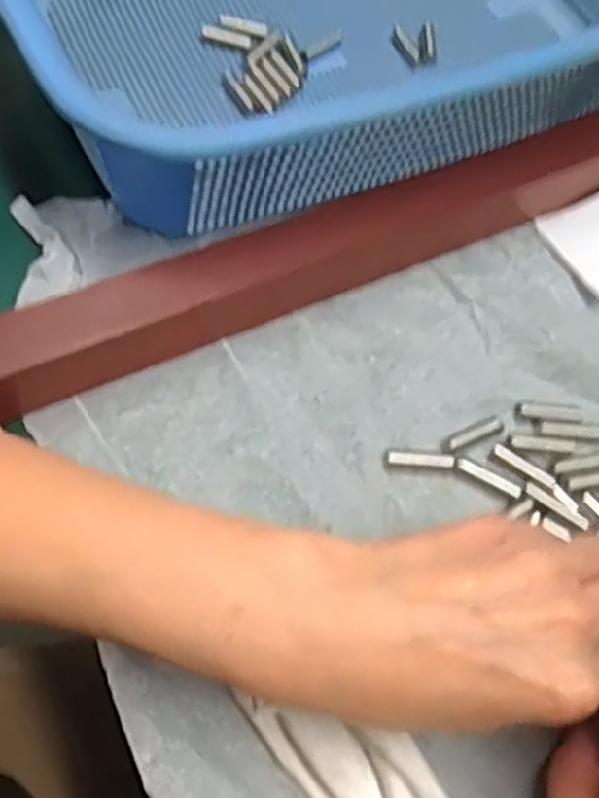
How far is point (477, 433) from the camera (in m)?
0.33
